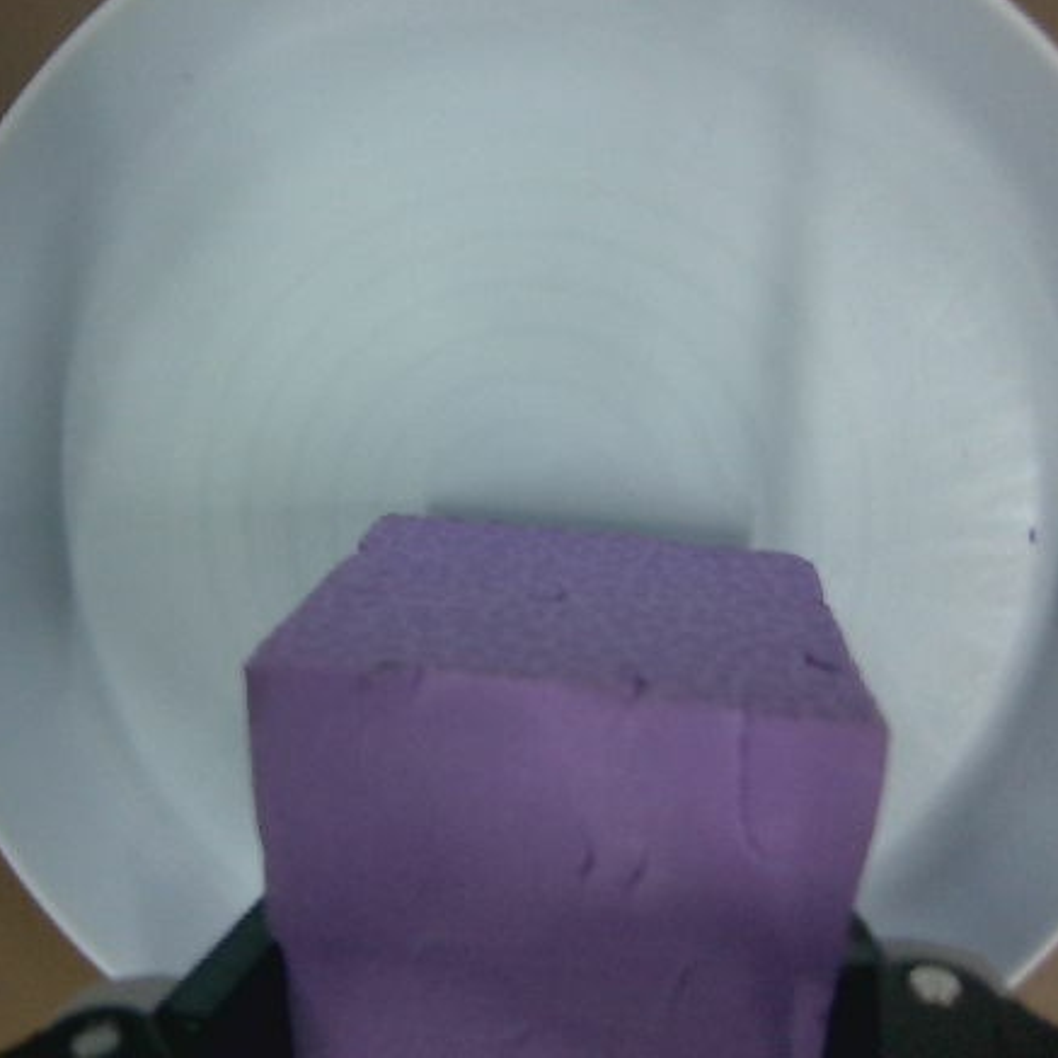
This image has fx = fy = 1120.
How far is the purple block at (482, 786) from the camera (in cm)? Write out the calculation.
Real size ≈ 6.3 cm
Edge pixels: (255, 786), (882, 786)
Size in pixels = 882 − 255 = 627 px
Distance = focal length × real size ÷ size in pixels = 1120 × 6.3 ÷ 627 = 11.3 cm
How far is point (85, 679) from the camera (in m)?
0.18
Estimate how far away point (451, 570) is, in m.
0.15
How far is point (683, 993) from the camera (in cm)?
11.7
